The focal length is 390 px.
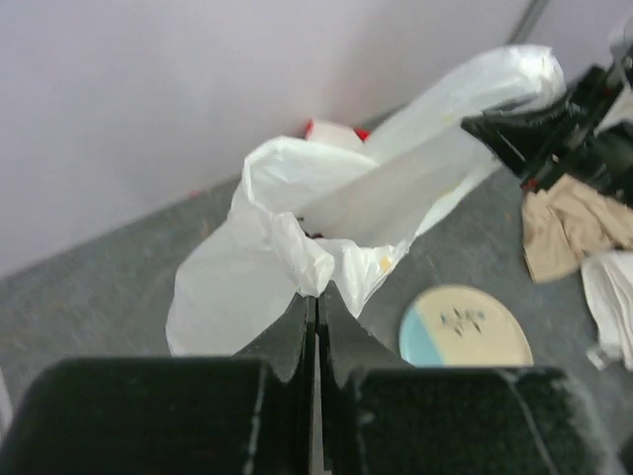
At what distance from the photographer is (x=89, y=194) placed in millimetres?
569

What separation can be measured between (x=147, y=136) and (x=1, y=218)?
221 mm

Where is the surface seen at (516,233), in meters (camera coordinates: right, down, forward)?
(0.364, -0.011, 0.722)

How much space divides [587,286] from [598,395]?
0.592ft

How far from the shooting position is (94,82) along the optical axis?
1.469 ft

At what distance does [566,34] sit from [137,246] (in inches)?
36.77

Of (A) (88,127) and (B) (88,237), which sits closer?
(A) (88,127)

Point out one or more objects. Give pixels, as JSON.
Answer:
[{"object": "bag", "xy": [326, 198]}]

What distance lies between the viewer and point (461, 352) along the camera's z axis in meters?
0.59

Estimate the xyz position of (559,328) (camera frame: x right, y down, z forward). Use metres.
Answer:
(0.394, 0.148, 0.638)

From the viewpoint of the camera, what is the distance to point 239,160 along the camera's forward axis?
70.2 cm

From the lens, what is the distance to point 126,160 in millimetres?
561

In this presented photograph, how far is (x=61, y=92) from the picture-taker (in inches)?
17.20

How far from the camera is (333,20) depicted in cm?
57.2

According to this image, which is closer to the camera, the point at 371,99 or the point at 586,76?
the point at 586,76

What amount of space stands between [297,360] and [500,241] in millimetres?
714

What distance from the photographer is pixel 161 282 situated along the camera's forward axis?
1.988 ft

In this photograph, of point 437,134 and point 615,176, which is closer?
point 437,134
